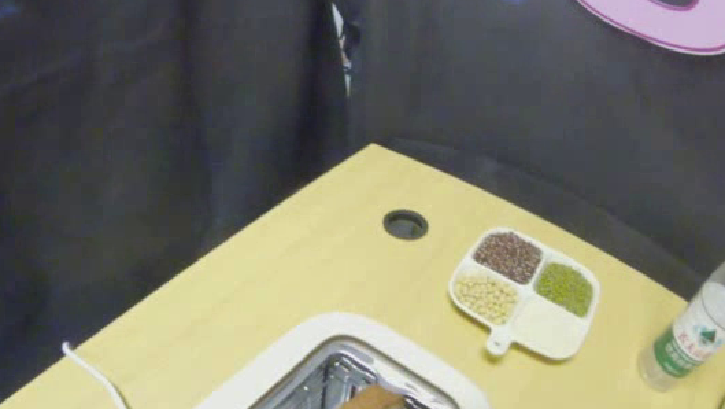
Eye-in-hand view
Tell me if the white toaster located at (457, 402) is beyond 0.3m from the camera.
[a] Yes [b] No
[b] No
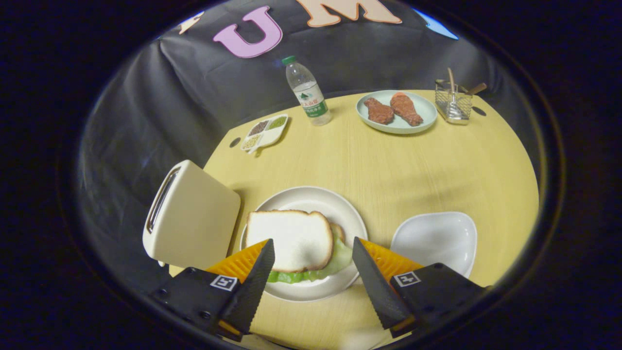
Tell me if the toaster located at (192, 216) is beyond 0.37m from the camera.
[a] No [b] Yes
[a] No
